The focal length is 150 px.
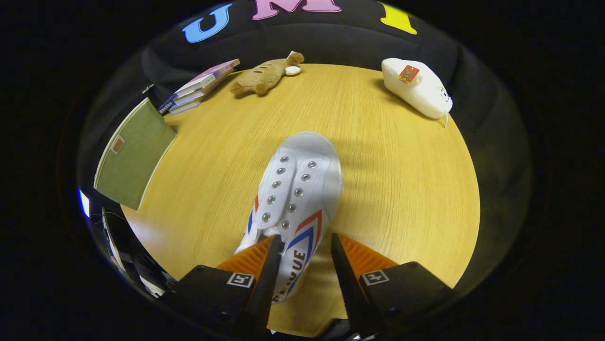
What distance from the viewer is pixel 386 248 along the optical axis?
14.5 cm

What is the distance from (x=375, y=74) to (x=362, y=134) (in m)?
0.38

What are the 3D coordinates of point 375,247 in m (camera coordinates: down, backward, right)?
(0.093, -0.148, 0.079)

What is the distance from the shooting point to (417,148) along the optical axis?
210 millimetres

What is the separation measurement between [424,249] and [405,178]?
11.8 cm

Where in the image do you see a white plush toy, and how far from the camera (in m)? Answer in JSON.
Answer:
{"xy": [420, 87], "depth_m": 0.186}

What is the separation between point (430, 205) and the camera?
161mm

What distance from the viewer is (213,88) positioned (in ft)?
1.31

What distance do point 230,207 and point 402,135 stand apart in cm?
30.5

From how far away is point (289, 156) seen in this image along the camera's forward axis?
0.543 feet

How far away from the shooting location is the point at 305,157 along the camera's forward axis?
16.5cm

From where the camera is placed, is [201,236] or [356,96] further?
[356,96]

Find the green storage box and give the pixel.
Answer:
[134, 151]

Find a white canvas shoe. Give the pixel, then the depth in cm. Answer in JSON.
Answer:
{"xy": [298, 190], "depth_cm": 14.6}

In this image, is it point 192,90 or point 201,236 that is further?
point 192,90

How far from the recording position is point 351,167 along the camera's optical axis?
20.5 centimetres

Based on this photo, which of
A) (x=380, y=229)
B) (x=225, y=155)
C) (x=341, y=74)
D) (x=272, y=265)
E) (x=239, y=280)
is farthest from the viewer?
(x=341, y=74)

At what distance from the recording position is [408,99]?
9.45 inches

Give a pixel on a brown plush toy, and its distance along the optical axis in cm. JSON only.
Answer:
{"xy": [264, 76], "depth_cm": 30.4}

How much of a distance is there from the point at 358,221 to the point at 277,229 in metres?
0.10

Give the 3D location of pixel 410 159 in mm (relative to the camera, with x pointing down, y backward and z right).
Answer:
(-30, -201, 163)

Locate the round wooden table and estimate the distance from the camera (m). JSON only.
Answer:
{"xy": [387, 190], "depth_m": 0.182}
